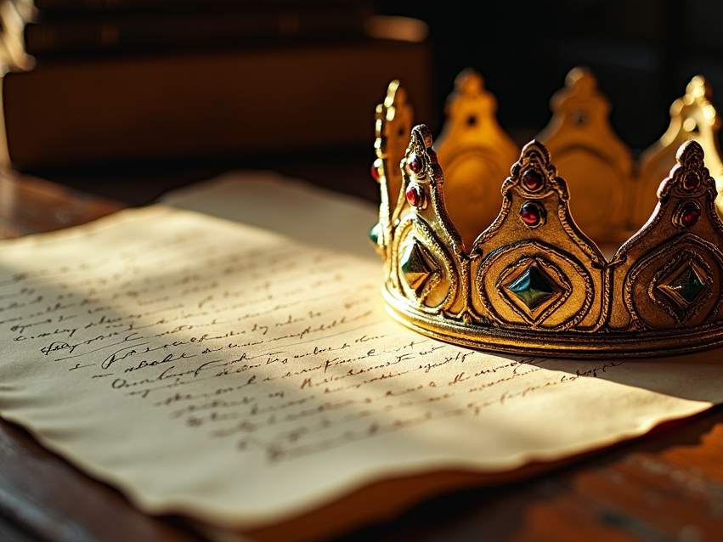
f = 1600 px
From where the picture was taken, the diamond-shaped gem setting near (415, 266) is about 0.724 meters away.
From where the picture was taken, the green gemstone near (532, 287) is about 0.695 meters away.
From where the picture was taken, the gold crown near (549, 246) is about 0.700 meters away.
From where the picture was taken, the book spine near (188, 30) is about 1.081 meters away.
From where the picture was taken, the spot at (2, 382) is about 0.683 meters away.
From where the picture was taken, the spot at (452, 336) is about 0.721 meters away.
